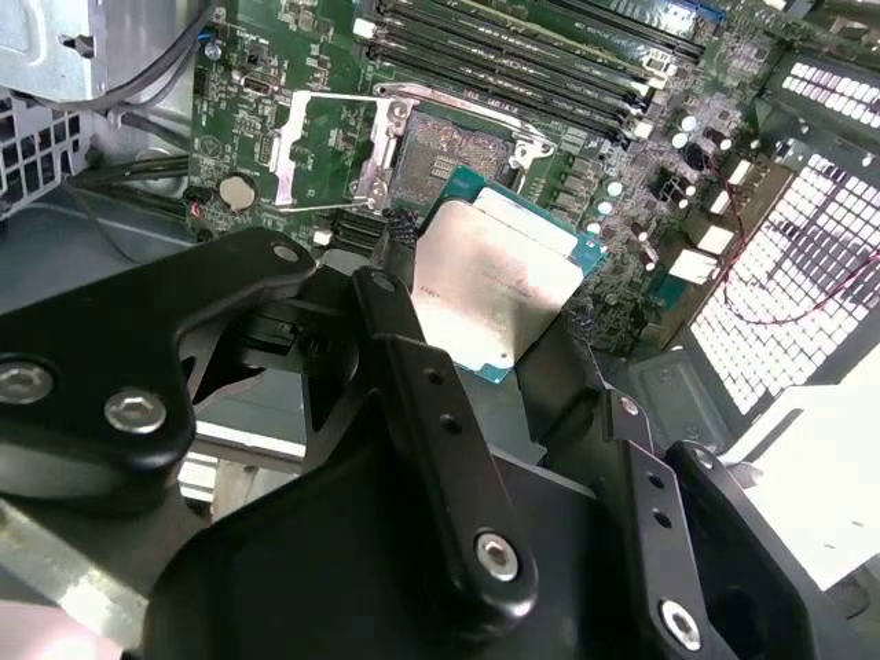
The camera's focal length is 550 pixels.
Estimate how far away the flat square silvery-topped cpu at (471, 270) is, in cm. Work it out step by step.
Actual size ≈ 4.2 cm
Edges: (417, 240), (554, 317)
Size in the image = sqrt((554 - 417)^2 + (317 - 240)^2) = 157 px
Depth = focal length * actual size / size in the image = 550 * 4.2 / 157 = 14.7 cm
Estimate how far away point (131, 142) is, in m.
0.321
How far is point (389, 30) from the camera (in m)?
0.266
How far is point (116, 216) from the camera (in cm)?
33.2
